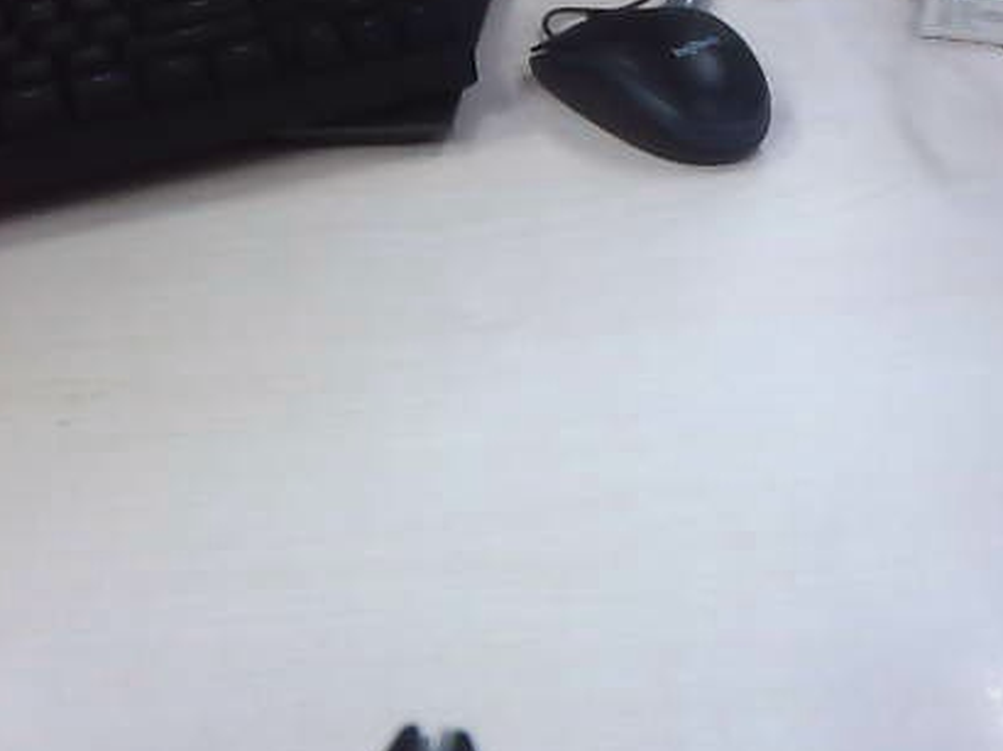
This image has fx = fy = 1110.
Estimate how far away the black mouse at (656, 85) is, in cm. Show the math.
True span ≈ 8.7 cm
Endpoints: (546, 85), (766, 85)
Apparent span = 766 - 546 = 220 px
Distance = focal length * true span / apparent span = 1110 * 8.7 / 220 = 43.9 cm
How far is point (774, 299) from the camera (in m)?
0.338
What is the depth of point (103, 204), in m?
0.396
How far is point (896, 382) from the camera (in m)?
0.306
